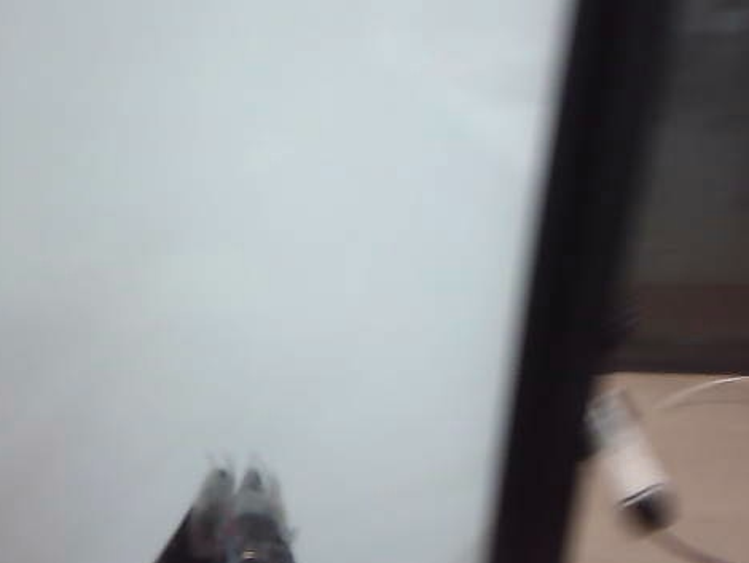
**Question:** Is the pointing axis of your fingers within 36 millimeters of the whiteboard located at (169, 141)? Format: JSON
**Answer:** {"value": false}

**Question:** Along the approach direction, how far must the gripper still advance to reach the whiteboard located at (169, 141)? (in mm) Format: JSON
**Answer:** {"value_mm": 220}

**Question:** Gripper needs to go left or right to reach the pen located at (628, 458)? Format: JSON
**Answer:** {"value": "right"}

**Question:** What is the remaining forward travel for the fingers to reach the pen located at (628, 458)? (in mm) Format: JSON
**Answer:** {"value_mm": 145}

